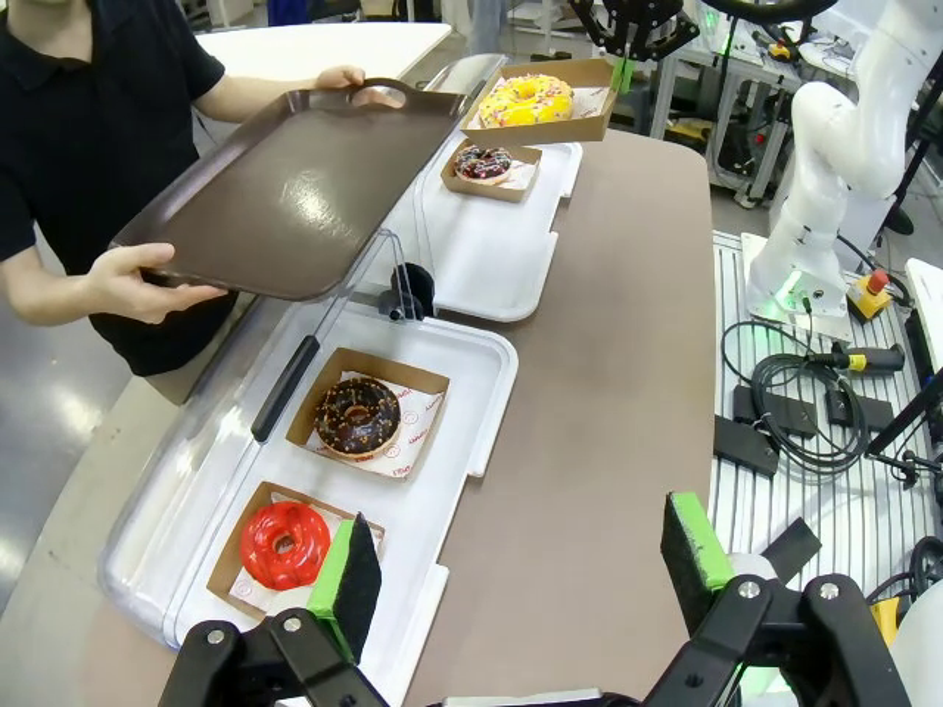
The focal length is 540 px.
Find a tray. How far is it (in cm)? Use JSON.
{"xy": [276, 212], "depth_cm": 49.8}
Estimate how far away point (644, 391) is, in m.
0.611
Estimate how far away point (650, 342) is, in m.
0.654
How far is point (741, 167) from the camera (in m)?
2.195
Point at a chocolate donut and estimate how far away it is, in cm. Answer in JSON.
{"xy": [358, 413], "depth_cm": 55.7}
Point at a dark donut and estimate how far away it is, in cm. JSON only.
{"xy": [476, 162], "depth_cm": 81.9}
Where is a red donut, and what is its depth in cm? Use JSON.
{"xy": [286, 538], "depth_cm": 47.9}
